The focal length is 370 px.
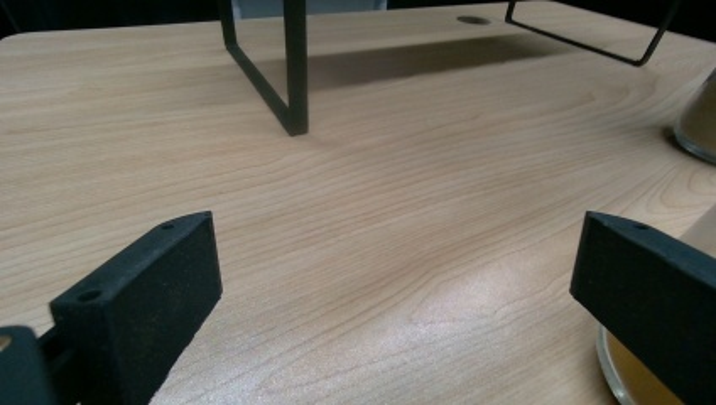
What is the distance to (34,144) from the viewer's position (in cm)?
17.2

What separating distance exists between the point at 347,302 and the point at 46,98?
221 millimetres

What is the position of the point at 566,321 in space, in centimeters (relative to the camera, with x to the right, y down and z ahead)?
(6.4, 3.6, 11.2)

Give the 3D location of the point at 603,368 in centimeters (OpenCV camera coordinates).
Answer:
(6.3, 4.3, 9.4)

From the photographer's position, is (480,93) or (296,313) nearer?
(296,313)

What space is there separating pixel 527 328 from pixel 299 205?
0.302ft

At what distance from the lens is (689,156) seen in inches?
7.95

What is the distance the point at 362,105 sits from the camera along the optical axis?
23.0 cm

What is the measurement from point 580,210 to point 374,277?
102 mm

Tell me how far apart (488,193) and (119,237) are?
0.488 feet

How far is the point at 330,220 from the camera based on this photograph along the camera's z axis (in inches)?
5.61

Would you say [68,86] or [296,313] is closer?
[296,313]

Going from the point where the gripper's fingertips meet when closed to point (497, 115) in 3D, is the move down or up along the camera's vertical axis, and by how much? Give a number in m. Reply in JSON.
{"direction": "up", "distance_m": 0.063}

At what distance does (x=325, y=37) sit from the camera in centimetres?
34.3

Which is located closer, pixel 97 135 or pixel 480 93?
pixel 97 135

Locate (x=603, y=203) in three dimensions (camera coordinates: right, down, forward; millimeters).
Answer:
(111, 0, 164)

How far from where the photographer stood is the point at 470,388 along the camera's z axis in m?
0.095

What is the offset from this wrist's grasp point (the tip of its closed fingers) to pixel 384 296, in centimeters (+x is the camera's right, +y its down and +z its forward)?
(-0.1, 2.2, 0.2)

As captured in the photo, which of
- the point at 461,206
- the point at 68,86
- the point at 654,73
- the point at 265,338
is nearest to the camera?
the point at 265,338

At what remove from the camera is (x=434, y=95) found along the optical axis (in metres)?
0.251

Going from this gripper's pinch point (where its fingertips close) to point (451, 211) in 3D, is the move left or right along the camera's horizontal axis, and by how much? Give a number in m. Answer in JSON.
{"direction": "right", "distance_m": 0.029}

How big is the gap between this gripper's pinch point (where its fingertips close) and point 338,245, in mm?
26

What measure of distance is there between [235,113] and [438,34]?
0.833ft

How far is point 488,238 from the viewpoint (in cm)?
14.1

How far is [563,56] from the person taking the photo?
338 millimetres

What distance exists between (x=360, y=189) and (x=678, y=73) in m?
0.333

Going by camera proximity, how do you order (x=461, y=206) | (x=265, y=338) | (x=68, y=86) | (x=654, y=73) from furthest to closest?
1. (x=654, y=73)
2. (x=68, y=86)
3. (x=461, y=206)
4. (x=265, y=338)
